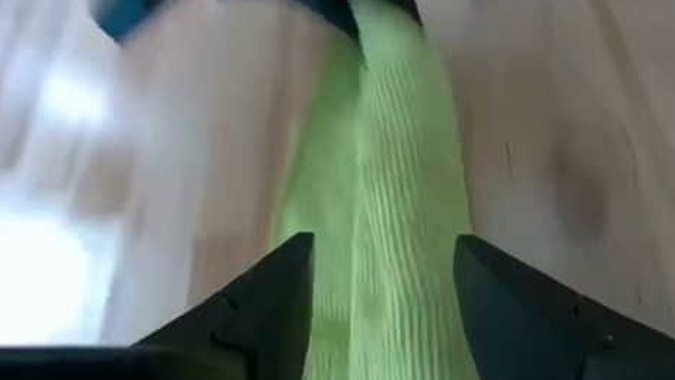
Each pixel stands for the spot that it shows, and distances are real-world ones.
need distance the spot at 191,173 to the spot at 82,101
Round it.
Close to 0.11 metres.
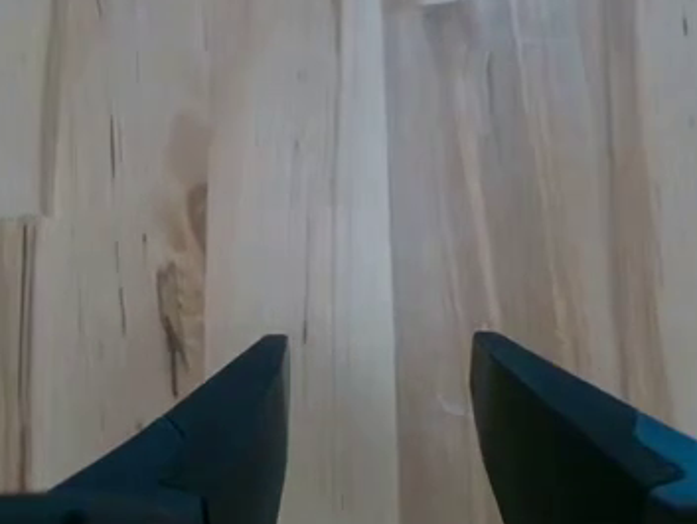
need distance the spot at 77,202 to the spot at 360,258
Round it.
Close to 0.07 metres.
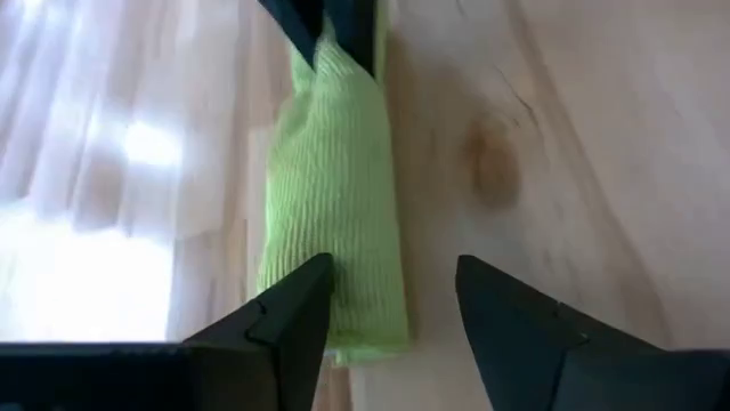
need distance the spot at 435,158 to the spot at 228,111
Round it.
Close to 0.11 metres.
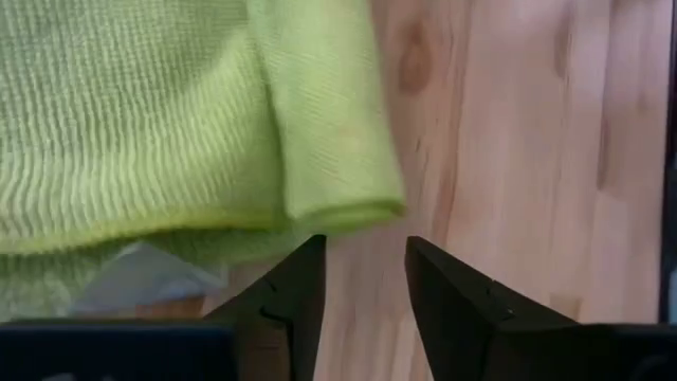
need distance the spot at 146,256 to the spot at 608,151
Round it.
Close to 0.26 metres.
